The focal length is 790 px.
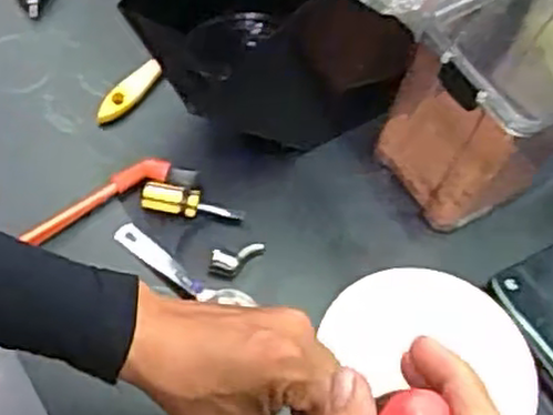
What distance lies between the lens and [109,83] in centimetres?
66.7

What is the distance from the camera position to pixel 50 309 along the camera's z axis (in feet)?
1.369

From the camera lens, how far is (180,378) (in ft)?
1.333

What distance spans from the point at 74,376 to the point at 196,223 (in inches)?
6.01

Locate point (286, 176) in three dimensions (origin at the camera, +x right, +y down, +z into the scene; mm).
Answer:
(5, -24, 658)

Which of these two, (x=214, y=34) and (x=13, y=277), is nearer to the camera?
(x=13, y=277)

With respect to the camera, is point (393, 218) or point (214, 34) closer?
point (214, 34)

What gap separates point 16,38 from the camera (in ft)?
2.257

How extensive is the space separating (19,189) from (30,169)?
2.0 cm

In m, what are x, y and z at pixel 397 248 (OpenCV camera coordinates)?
(0.092, 0.033, 0.645)

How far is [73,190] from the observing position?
62.9 cm

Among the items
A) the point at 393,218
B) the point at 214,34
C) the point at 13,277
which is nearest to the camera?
the point at 13,277

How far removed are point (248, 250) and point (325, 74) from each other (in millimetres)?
167

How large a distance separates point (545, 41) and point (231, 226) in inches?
11.60

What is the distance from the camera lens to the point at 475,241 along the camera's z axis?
64.7 cm

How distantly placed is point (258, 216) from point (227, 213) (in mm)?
26

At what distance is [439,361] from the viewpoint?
12.00 inches

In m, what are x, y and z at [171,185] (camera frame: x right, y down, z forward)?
(-0.087, -0.017, 0.627)

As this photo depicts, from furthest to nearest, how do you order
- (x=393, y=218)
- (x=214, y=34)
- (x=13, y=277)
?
(x=393, y=218) → (x=214, y=34) → (x=13, y=277)

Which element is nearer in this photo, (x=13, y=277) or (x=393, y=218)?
(x=13, y=277)

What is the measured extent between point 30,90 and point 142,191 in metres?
0.148

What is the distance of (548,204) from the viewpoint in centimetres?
69.8

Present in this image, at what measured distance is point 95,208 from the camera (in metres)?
0.614
